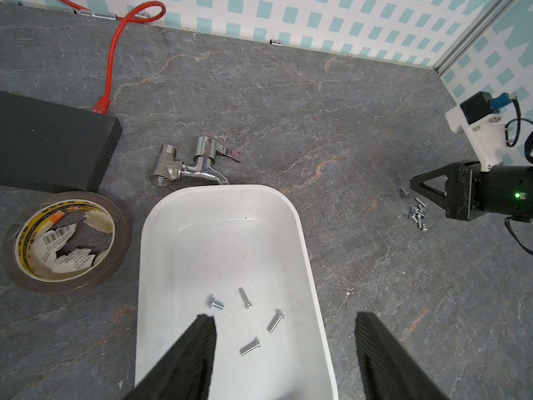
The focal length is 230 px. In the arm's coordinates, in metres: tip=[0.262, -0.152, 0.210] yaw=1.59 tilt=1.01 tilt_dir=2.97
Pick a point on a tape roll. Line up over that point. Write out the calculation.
Tape roll: pixel (35, 241)
Going straight down, the gripper lands at: (231, 333)
Gap right in the picture ≈ -0.208 m
Gap up in the picture ≈ 0.076 m
Picture right, in the arm's axes = (cos(yaw), sin(yaw)) = (cos(1.59), sin(1.59)) = (-0.019, 1.000)
Picture up, in the arm's axes = (-sin(yaw), cos(yaw)) = (-1.000, -0.019)
Move = gap right × picture right + gap up × picture up = -0.208 × (-0.019, 1.000) + 0.076 × (-1.000, -0.019) = (-0.072, -0.209) m
New position = tip + move = (0.262, -0.152) + (-0.072, -0.209) = (0.190, -0.361) m
Distance to move = √((-0.072)² + (-0.209)²) = 0.221 m
Already lined up (within 0.02 m)? 0.221 ≥ 0.02, so no
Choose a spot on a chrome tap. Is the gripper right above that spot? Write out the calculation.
Chrome tap: pixel (172, 169)
Going straight down, the gripper lands at: (231, 333)
Gap right in the picture ≈ -0.096 m
Gap up in the picture ≈ 0.171 m
Picture right, in the arm's axes = (cos(yaw), sin(yaw)) = (cos(1.59), sin(1.59)) = (-0.019, 1.000)
Picture up, in the arm's axes = (-sin(yaw), cos(yaw)) = (-1.000, -0.019)
Move = gap right × picture right + gap up × picture up = -0.096 × (-0.019, 1.000) + 0.171 × (-1.000, -0.019) = (-0.169, -0.099) m
New position = tip + move = (0.262, -0.152) + (-0.169, -0.099) = (0.093, -0.251) m
Distance to move = √((-0.169)² + (-0.099)²) = 0.196 m
Lined up (within 0.02 m)? 0.196 ≥ 0.02, so no
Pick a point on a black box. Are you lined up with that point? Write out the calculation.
Black box: pixel (19, 141)
Going straight down, the gripper lands at: (231, 333)
Gap right in the picture ≈ -0.251 m
Gap up in the picture ≈ 0.171 m
Picture right, in the arm's axes = (cos(yaw), sin(yaw)) = (cos(1.59), sin(1.59)) = (-0.019, 1.000)
Picture up, in the arm's axes = (-sin(yaw), cos(yaw)) = (-1.000, -0.019)
Move = gap right × picture right + gap up × picture up = -0.251 × (-0.019, 1.000) + 0.171 × (-1.000, -0.019) = (-0.166, -0.254) m
New position = tip + move = (0.262, -0.152) + (-0.166, -0.254) = (0.096, -0.406) m
Distance to move = √((-0.166)² + (-0.254)²) = 0.303 m
Lined up (within 0.02 m)? 0.303 ≥ 0.02, so no
